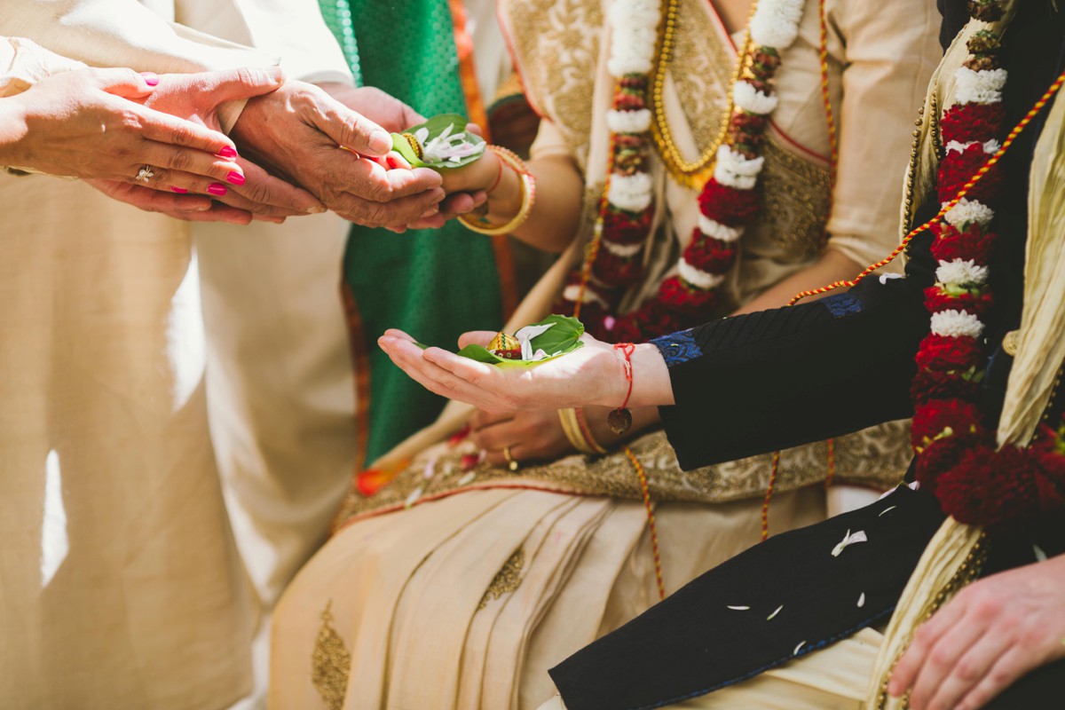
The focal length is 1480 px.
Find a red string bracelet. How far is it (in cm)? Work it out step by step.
Location: (622, 412)
Endpoints: (619, 433), (628, 343)
Size in the image = sqrt((628 - 619)^2 + (433 - 343)^2) = 90 px
Real size ≈ 5.9 cm
Depth = focal length * real size / size in the image = 1480 * 5.9 / 90 = 97.0 cm
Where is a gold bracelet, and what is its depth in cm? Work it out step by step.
Location: (525, 196)
Endpoints: (493, 235), (523, 161)
Size in the image = sqrt((523 - 493)^2 + (235 - 161)^2) = 80 px
Real size ≈ 6.4 cm
Depth = focal length * real size / size in the image = 1480 * 6.4 / 80 = 118.4 cm
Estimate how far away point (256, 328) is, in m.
1.331
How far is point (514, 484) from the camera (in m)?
1.159
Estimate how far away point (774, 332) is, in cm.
96.4
